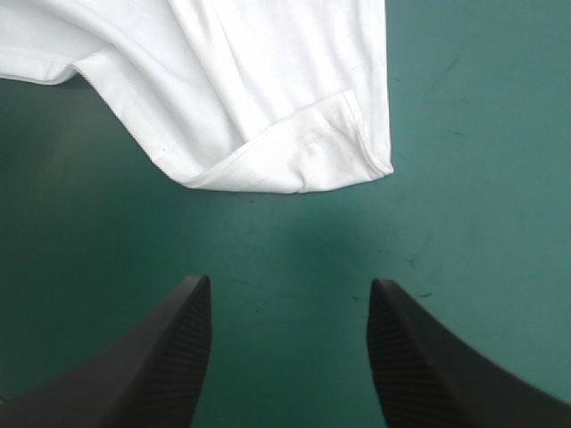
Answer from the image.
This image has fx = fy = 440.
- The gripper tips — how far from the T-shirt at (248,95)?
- Around 194 mm.
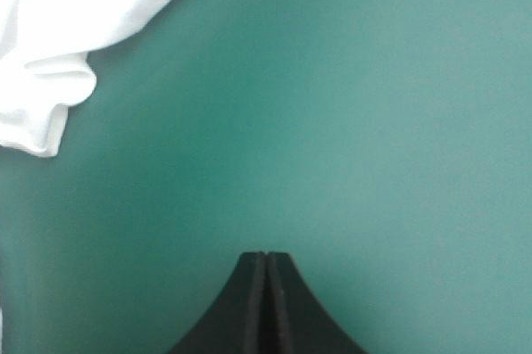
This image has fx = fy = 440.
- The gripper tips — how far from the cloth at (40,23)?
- Around 129 mm.
